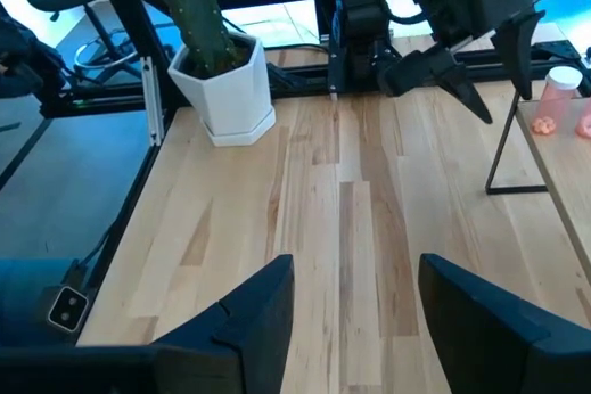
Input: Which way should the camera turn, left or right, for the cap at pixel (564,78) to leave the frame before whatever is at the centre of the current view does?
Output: left
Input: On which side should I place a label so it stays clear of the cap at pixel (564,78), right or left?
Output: left
